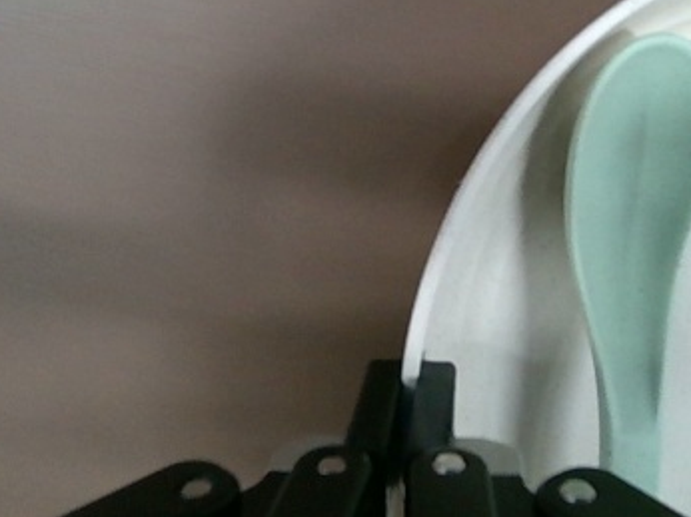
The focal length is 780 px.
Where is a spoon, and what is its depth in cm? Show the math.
Pixel: (644, 144)
Edge pixels: (599, 393), (664, 34)
Span in pixels = √((664 − 599)² + (393 − 34)²) = 365 px
Physical span ≈ 8.0 cm
Depth = focal length × physical span ÷ span in pixels = 780 × 8.0 ÷ 365 = 17.1 cm
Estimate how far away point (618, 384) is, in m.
0.171
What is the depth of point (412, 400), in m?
0.145
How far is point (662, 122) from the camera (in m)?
0.170
